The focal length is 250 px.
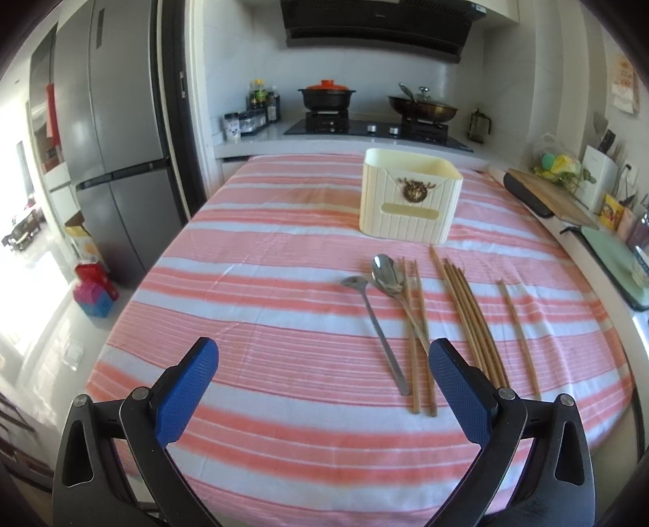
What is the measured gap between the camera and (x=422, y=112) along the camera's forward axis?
0.805m

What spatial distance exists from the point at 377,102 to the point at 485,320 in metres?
1.268

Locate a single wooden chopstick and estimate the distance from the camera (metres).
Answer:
(520, 336), 0.254 metres

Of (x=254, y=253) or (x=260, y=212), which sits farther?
(x=260, y=212)

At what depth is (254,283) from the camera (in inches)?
13.22

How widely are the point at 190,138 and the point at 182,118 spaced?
8.1cm

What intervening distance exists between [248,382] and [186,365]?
167 millimetres

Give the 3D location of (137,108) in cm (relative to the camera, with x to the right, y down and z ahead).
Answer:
(-69.8, -60.5, 59.9)

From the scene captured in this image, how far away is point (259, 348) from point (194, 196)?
809mm

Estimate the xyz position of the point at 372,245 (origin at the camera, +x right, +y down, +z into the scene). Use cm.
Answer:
(8.1, -3.7, 39.8)

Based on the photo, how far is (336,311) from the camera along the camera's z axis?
0.301 metres

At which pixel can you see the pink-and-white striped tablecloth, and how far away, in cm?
(259, 283), 33.6 cm

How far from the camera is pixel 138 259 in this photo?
3.665ft

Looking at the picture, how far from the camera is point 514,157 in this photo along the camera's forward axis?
0.796 m

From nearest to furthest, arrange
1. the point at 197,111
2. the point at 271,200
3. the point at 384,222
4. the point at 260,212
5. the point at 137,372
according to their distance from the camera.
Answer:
the point at 137,372 → the point at 384,222 → the point at 260,212 → the point at 271,200 → the point at 197,111

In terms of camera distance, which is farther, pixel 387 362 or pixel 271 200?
pixel 271 200

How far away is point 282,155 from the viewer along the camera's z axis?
781 mm

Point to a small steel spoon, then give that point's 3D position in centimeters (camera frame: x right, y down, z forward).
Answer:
(375,324), at (6.1, 6.6, 28.5)

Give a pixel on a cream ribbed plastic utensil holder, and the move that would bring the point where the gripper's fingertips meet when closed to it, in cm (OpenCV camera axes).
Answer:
[410,199], offset (13.5, -14.1, 22.8)

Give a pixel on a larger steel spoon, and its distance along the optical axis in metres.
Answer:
(390, 276), 0.327 metres

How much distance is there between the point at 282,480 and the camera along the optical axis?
6.03 inches

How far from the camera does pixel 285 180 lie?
60.6 cm
